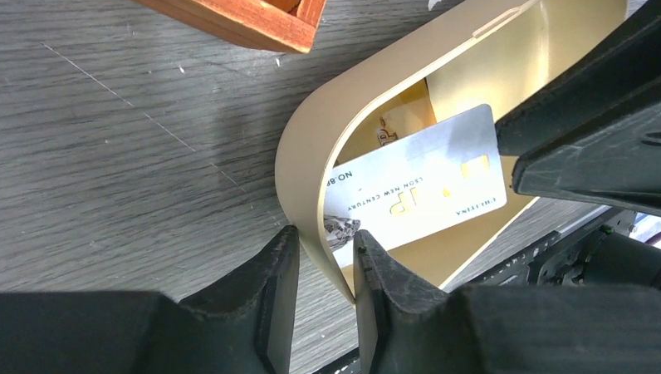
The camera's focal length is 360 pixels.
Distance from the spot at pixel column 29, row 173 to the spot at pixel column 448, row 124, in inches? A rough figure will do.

I get 5 in.

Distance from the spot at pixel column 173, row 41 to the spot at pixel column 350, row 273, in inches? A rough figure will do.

I get 4 in.

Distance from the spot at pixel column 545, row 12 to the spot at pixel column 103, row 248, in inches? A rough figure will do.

I get 10 in.

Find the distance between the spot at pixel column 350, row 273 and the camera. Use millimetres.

150 mm.

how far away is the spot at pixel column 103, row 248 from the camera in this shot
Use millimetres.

Roughly 123 mm from the viewpoint.

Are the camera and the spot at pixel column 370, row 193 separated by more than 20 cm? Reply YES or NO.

NO

